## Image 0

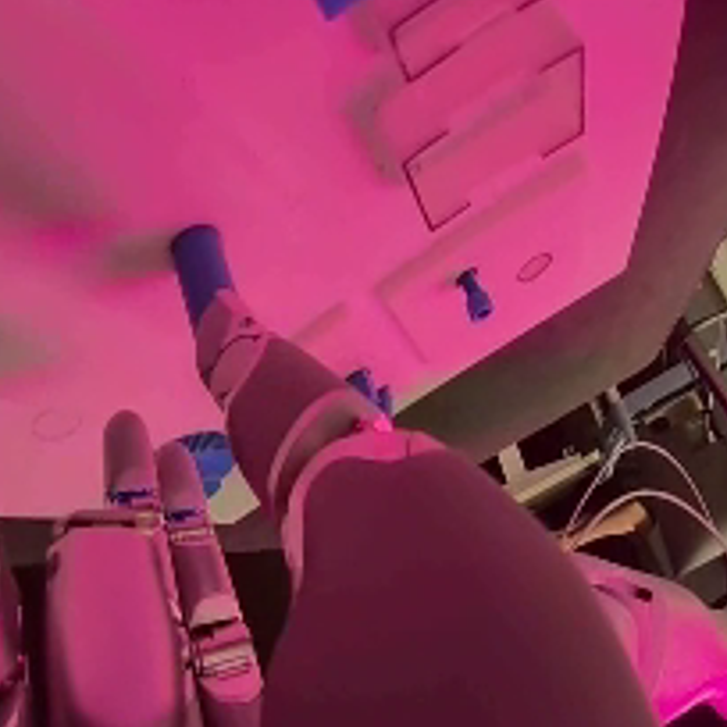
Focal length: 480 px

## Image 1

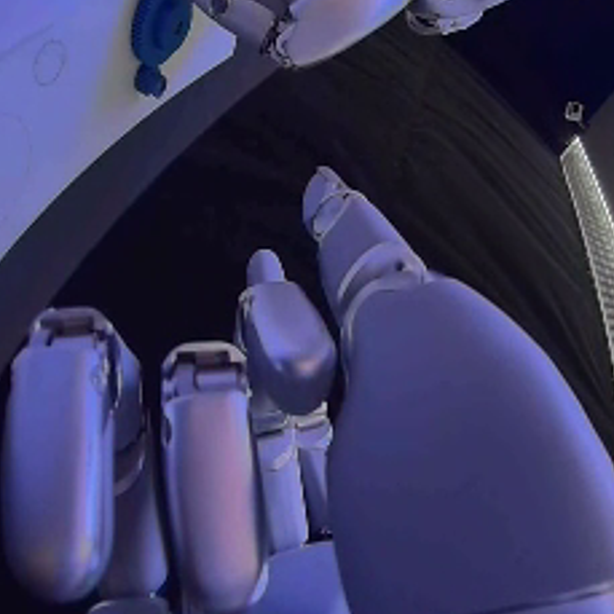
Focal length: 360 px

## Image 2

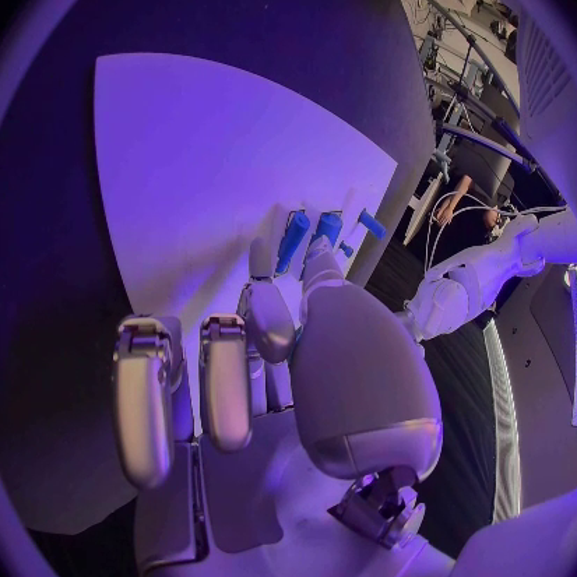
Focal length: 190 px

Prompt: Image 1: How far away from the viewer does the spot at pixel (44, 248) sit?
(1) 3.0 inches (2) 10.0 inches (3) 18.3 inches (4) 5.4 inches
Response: 2

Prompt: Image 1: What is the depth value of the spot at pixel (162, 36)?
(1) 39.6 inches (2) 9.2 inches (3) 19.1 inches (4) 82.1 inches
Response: 2

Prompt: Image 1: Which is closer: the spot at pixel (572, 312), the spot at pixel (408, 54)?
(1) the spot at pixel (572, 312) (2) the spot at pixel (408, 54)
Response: 1

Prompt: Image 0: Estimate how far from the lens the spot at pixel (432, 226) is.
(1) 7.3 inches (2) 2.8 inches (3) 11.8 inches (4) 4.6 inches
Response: 1

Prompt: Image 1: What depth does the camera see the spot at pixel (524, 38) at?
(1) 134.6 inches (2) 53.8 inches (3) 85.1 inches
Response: 3

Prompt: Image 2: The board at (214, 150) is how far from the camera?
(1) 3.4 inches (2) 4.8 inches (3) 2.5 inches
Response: 1

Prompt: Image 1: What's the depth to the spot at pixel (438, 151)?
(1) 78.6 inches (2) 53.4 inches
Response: 2

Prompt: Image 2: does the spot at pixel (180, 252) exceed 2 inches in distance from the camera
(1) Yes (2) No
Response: 1

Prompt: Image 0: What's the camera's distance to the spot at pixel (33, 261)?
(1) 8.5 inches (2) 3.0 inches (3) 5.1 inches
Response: 3

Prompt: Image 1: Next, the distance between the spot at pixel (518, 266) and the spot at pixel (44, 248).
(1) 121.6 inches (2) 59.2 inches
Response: 2

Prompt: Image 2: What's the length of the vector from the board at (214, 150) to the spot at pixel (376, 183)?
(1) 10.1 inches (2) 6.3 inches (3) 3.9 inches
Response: 1

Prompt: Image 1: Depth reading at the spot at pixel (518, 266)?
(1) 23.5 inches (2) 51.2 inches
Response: 2

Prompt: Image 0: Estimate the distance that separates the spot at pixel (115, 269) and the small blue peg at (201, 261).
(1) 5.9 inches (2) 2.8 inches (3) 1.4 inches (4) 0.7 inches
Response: 3

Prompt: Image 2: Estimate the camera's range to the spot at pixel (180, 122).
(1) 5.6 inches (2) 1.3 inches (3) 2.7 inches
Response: 3

